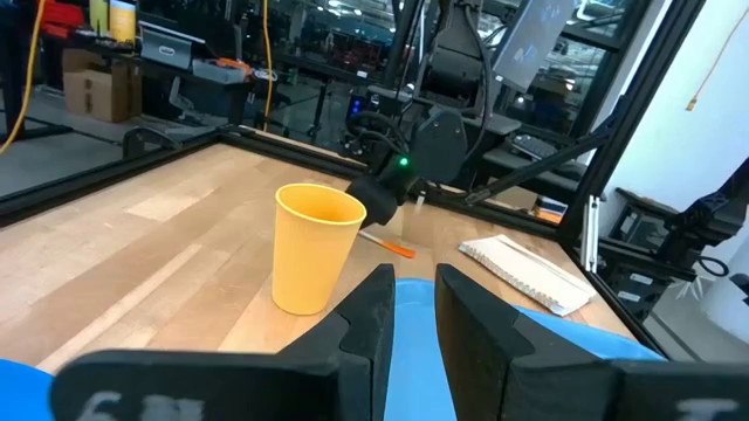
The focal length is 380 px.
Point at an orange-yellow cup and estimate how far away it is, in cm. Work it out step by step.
Pixel: (310, 273)
Edges: (316, 312), (322, 186)
Span in pixels = sqrt((322 - 316)^2 + (312 - 186)^2) = 126 px
Actual span ≈ 12.7 cm
Distance from the camera = focal length * actual span / span in pixels = 380 * 12.7 / 126 = 38.3 cm
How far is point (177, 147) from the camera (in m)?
0.647
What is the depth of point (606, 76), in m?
3.370
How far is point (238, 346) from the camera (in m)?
0.327
